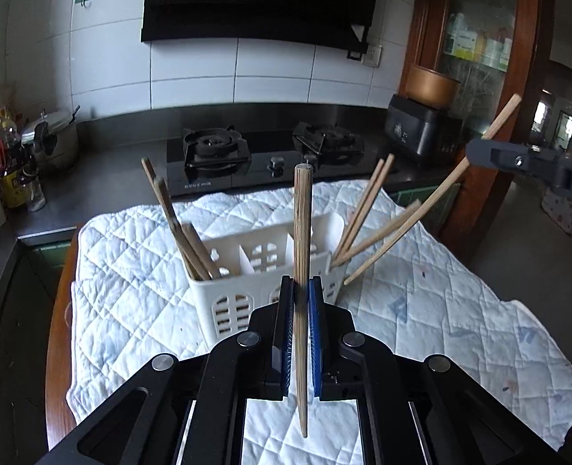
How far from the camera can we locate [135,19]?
0.640 metres

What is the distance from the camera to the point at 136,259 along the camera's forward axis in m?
0.434

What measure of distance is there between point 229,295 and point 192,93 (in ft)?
3.032

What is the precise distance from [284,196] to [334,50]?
2.637ft

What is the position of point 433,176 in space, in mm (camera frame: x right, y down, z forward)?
(556, -207, 926)

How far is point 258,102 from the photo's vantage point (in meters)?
1.014

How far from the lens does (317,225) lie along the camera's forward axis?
0.351m

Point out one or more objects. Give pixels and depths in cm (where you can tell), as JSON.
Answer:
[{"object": "slanted chopstick", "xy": [409, 223]}, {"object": "white slotted utensil caddy", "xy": [255, 279], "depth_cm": 25.9}, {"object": "quilted white cloth", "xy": [434, 320], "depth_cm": 38.8}]

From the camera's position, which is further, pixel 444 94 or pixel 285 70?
pixel 285 70

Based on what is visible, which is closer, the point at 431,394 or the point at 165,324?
the point at 431,394

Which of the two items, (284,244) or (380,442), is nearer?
(380,442)

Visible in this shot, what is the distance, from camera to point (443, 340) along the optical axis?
1.171 ft

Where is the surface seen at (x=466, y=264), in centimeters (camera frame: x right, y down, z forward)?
(95.8, 18.6, 125.1)

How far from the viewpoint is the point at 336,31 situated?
87.7 cm

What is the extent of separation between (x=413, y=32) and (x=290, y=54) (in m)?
0.677

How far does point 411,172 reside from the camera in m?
0.922

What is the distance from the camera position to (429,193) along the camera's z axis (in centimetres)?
93.8

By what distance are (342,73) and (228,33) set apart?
55.7cm
